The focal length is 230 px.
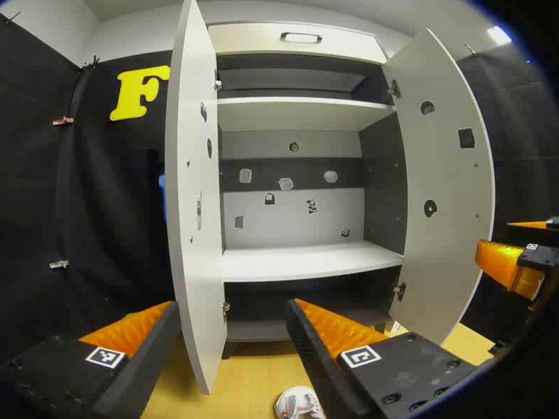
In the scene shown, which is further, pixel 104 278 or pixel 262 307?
pixel 104 278

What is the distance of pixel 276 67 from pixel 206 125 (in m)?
0.399

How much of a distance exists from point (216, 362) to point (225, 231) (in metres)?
0.475

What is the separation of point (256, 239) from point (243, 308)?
0.855 ft

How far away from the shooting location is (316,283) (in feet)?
2.461

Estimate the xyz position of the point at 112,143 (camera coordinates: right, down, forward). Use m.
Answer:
(-0.708, -0.320, 0.735)

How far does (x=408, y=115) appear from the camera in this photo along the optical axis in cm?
46.0

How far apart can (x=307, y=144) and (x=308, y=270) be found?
0.485m

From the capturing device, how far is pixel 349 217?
0.797 m

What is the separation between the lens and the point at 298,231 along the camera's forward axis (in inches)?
30.37

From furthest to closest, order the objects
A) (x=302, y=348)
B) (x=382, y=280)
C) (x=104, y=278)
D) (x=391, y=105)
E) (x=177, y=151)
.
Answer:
(x=104, y=278), (x=382, y=280), (x=391, y=105), (x=177, y=151), (x=302, y=348)

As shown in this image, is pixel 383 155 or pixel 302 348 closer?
pixel 302 348

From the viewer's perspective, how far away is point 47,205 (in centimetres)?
55.1

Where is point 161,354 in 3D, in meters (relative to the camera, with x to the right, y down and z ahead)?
(-0.060, 0.097, 0.091)

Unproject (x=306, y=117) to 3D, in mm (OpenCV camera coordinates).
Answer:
(92, -310, 629)

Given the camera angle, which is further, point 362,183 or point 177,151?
point 362,183

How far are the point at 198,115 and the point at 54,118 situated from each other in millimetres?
955

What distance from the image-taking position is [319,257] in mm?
601

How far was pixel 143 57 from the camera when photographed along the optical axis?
0.745 meters

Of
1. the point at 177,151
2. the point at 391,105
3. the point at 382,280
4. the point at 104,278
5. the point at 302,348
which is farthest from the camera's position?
the point at 104,278

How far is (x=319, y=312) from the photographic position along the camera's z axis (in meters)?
0.134

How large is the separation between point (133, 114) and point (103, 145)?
215 millimetres

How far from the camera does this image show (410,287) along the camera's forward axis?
0.460 m
